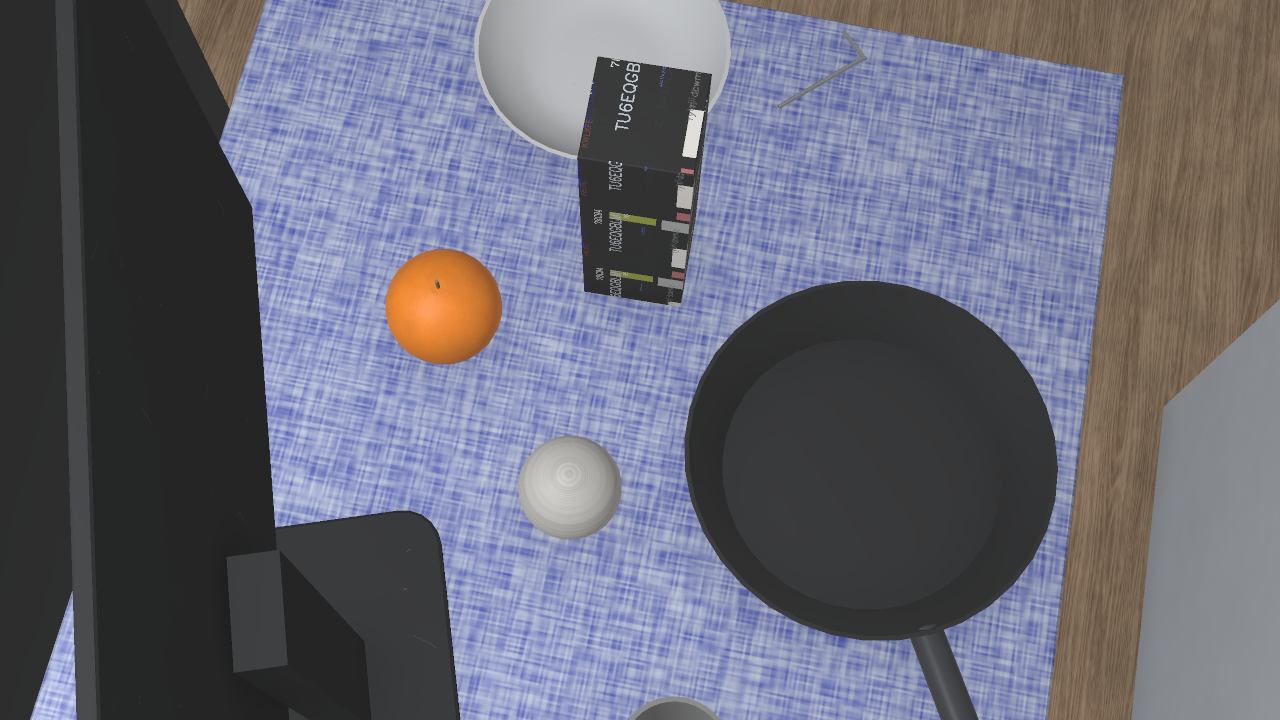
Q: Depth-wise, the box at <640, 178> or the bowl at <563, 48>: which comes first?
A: Pretty sure it's the box.
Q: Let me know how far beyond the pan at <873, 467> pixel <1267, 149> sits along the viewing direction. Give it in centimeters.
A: Pixel <1267, 149> sits 84.5cm further back.
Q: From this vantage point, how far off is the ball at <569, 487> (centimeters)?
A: 98.9cm or so.
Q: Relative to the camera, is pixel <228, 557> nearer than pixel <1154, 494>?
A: Yes
